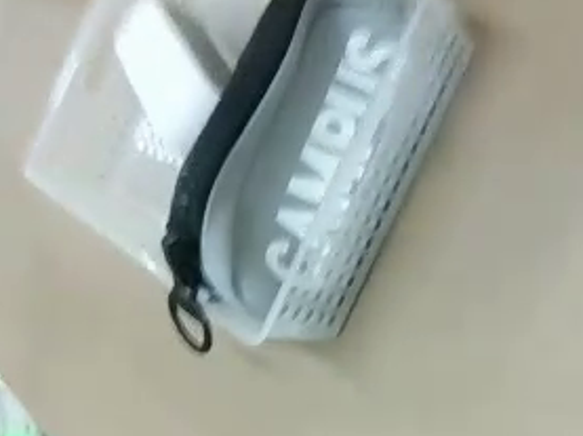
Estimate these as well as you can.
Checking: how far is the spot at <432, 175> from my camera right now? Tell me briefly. Roughly 436mm from the viewpoint.
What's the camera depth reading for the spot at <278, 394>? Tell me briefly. The depth is 483mm.
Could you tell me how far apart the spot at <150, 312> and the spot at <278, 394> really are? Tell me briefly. Close to 131mm.
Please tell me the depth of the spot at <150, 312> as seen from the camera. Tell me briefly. I'd estimate 561mm.
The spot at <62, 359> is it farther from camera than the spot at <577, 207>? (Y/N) Y
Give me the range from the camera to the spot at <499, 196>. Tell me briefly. I'd estimate 404mm.
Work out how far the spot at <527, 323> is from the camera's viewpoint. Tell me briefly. The camera is 377mm from the spot at <527, 323>.
